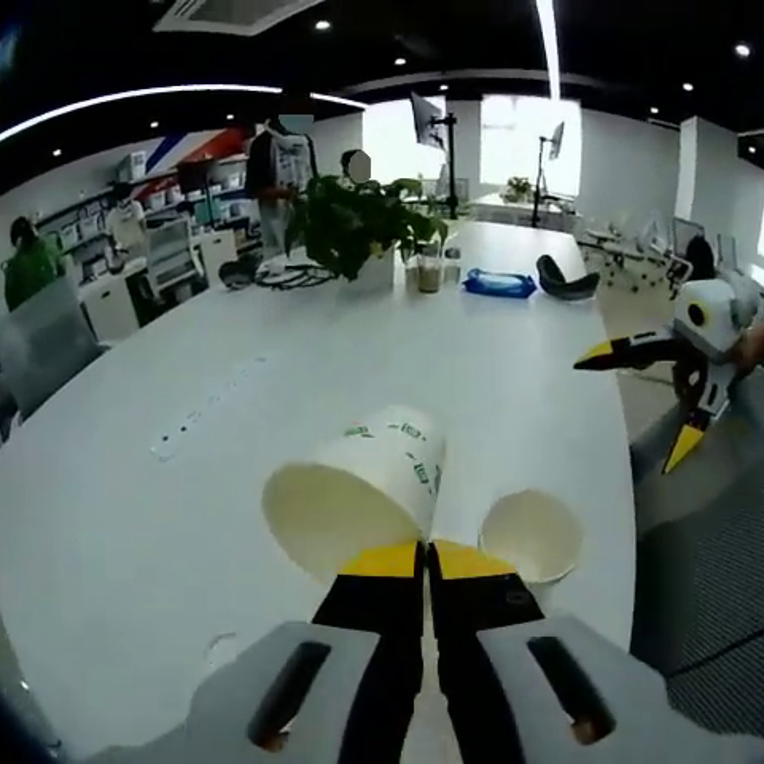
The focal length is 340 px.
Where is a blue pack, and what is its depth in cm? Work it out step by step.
Location: (500, 284)
Edges: (465, 279), (535, 288)
Size in pixels = sqrt((535 - 465)**2 + (288 - 279)**2) = 71 px
Actual size ~ 17.3 cm
Distance = focal length * actual size / size in pixels = 340 * 17.3 / 71 = 82.8 cm
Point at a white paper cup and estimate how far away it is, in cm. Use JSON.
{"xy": [360, 492], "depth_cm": 10.9}
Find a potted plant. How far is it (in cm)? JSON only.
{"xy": [360, 222], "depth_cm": 63.0}
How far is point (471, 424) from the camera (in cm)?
41.7
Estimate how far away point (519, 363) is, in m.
0.533
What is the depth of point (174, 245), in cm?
206.0
